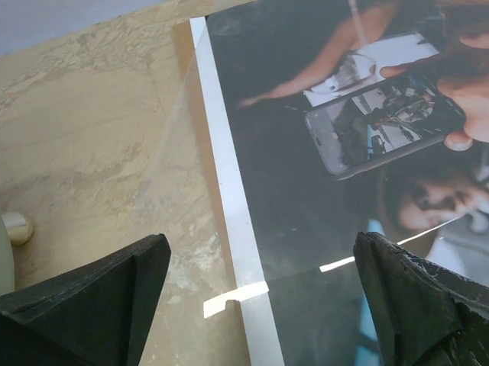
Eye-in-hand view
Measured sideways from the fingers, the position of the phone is 92mm right.
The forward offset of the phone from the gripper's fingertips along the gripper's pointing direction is 117mm.
